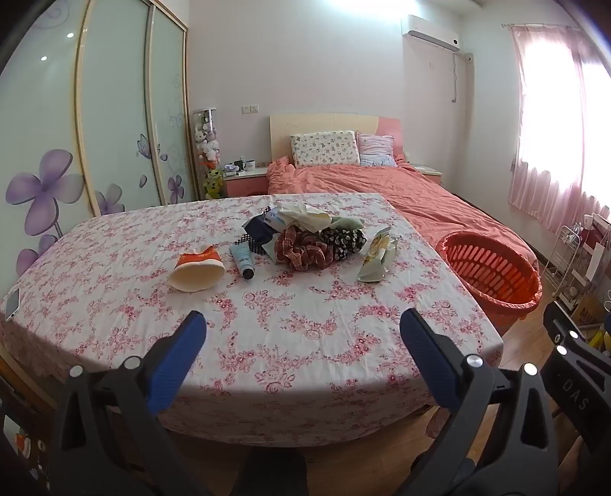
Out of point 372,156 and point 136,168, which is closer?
point 136,168

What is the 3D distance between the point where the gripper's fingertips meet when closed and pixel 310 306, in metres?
0.173

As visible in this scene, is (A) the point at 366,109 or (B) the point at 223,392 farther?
(A) the point at 366,109

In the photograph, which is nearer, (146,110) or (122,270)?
(122,270)

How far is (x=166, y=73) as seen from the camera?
4.367 feet

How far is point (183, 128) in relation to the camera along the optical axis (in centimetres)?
190.8

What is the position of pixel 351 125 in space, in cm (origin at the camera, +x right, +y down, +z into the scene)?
(49.8, -130.1, 219.0)

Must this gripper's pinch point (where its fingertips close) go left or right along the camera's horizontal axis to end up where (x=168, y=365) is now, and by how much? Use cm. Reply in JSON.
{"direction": "left", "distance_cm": 5.0}

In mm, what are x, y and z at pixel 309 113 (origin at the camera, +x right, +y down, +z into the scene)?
(56, -1393, 2112)

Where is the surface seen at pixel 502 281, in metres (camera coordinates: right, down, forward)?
(0.511, 0.081, 0.441)

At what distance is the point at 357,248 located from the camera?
1.280ft

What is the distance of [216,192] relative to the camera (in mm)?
2265

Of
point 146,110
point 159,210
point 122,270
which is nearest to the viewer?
point 122,270

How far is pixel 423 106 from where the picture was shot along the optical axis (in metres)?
2.195

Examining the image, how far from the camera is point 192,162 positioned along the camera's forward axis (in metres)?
2.170

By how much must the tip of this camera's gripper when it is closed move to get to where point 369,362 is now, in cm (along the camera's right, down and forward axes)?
(7.0, 8.5, 9.3)

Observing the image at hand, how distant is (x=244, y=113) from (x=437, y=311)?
2453 mm

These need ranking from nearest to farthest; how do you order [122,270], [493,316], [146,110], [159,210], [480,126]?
[493,316] → [122,270] → [159,210] → [146,110] → [480,126]

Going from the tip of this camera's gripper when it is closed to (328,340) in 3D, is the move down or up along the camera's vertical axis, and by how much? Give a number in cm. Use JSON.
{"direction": "down", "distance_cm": 6.8}

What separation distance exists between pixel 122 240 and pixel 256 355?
0.494 metres

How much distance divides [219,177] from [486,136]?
3.224m

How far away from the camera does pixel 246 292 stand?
1.064 ft

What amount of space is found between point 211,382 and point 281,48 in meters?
2.689

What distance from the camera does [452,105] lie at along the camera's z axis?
218.1cm

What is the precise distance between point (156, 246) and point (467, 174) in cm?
342.7

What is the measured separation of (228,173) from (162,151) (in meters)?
0.695

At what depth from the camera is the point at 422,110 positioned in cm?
222.3
